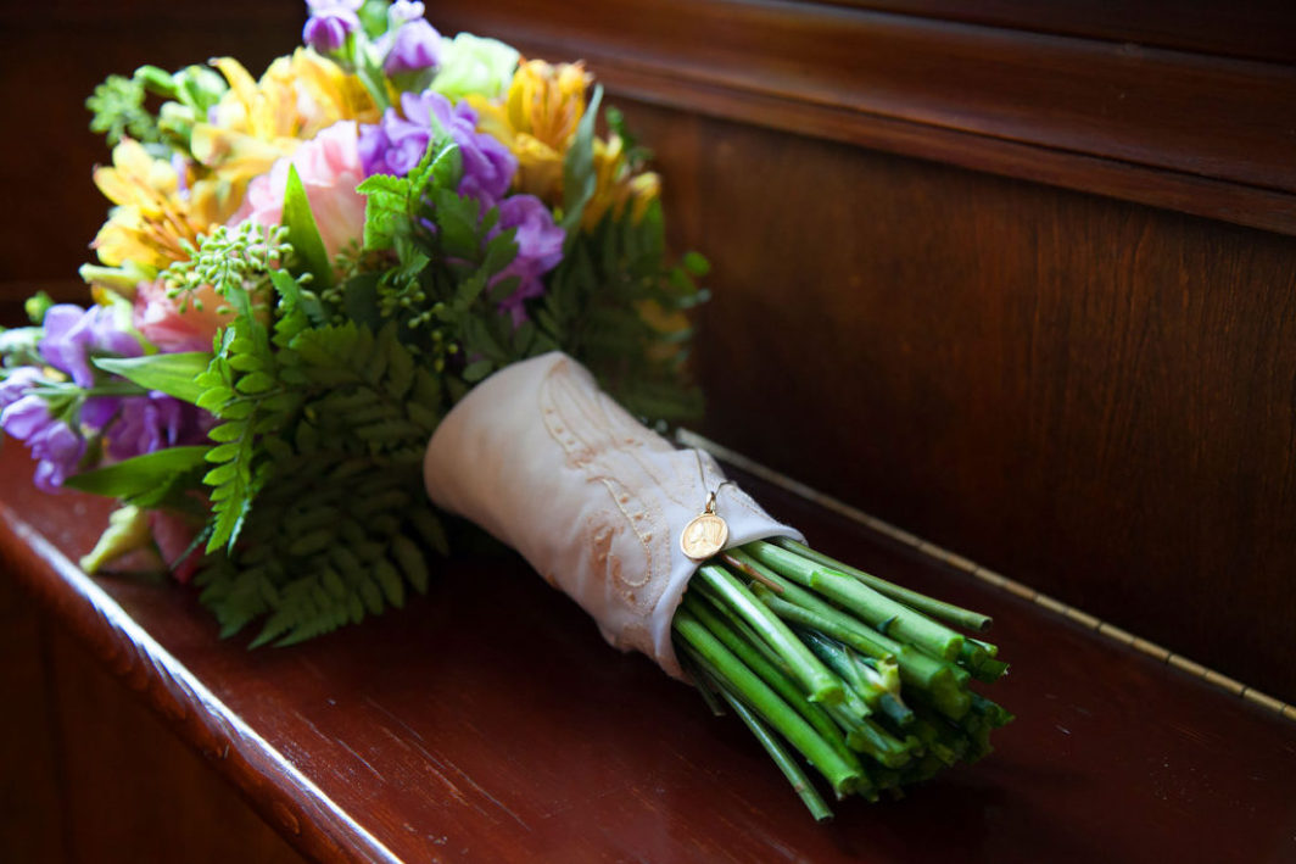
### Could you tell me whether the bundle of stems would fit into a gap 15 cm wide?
Yes

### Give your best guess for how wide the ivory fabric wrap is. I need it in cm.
6.5 cm

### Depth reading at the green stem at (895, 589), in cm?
66.1 cm

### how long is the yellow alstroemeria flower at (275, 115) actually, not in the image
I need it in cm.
7.0 cm

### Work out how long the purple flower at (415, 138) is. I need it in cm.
6.1 cm

